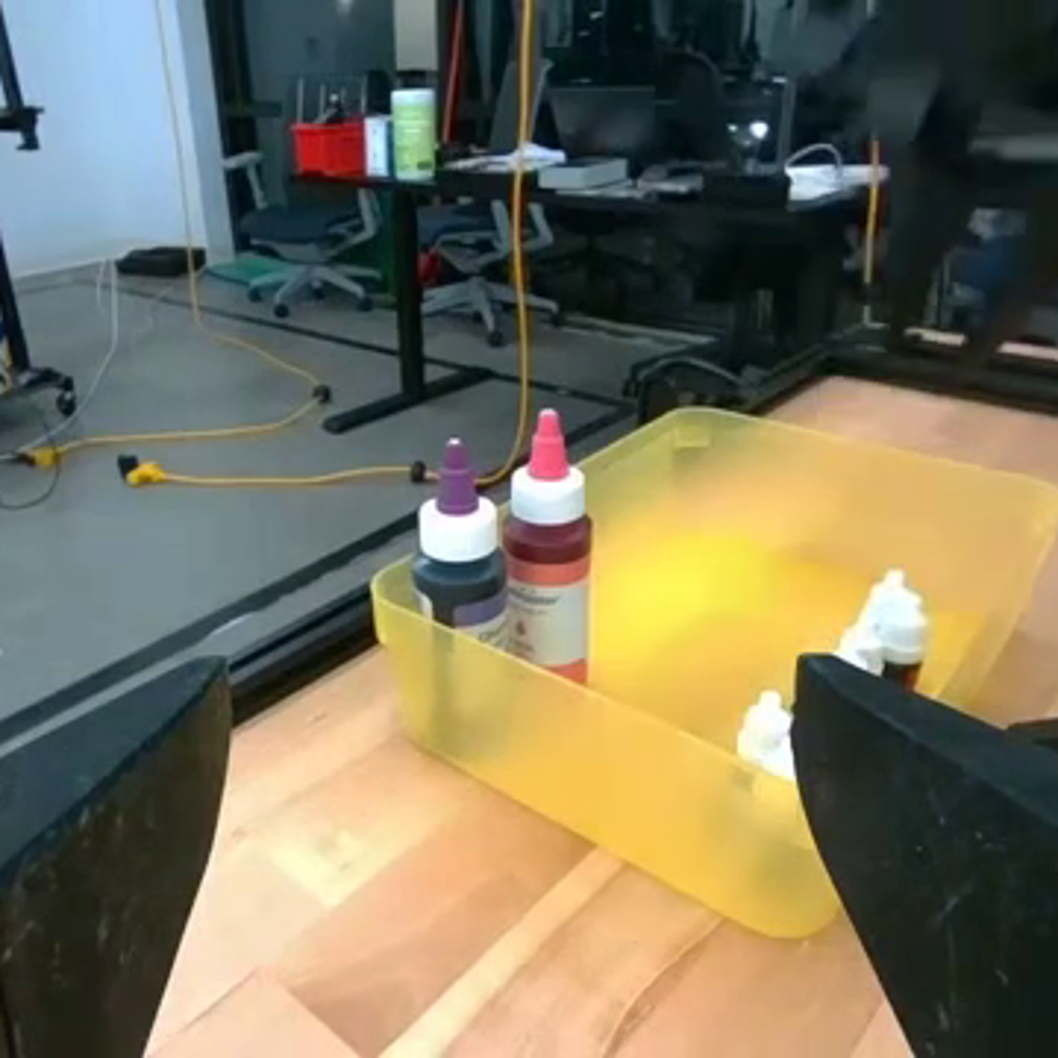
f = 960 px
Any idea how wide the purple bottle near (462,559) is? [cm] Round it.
My estimate is 3 centimeters.
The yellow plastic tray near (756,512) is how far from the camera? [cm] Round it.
50 centimeters.
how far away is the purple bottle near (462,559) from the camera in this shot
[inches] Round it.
About 13 inches.
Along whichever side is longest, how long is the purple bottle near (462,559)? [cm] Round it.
It's 7 centimeters long.
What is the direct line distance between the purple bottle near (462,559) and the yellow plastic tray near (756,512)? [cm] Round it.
About 23 centimeters apart.
